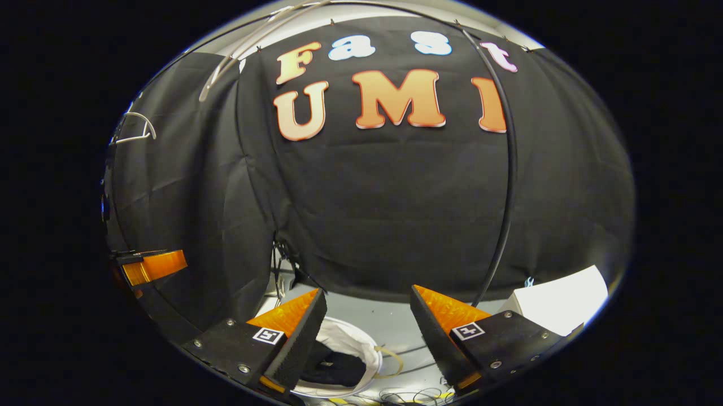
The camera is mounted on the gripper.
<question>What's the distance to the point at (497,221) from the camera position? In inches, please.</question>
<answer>The point at (497,221) appears at a camera distance of 27.9 inches.</answer>
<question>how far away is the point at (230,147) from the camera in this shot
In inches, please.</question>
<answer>The point at (230,147) has a depth from the camera of 32.3 inches.</answer>
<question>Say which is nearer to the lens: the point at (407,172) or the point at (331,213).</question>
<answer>For the point at (407,172) versus the point at (331,213), closer to the camera is the point at (407,172).</answer>
